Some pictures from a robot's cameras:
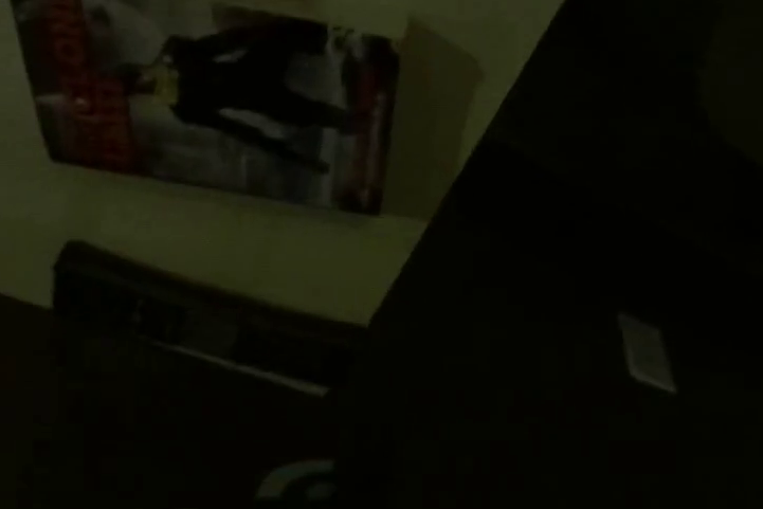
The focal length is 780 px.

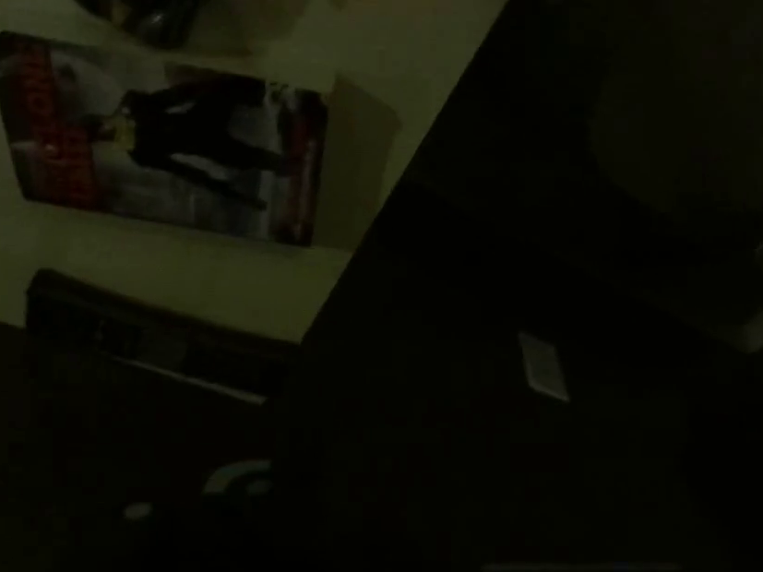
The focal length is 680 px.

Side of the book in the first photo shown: left.
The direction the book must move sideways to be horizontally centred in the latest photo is right.
